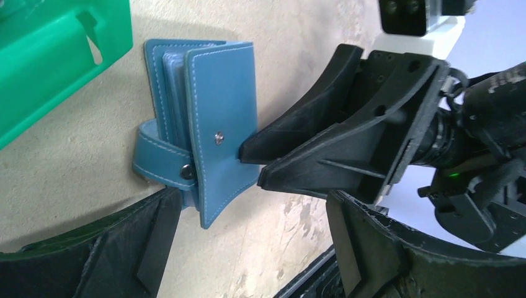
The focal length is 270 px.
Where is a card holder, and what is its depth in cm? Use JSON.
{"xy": [201, 71], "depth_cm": 13.3}
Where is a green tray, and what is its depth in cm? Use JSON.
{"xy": [66, 36], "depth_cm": 7.7}
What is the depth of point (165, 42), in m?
0.144
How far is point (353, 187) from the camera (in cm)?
18.6
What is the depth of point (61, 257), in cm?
6.1
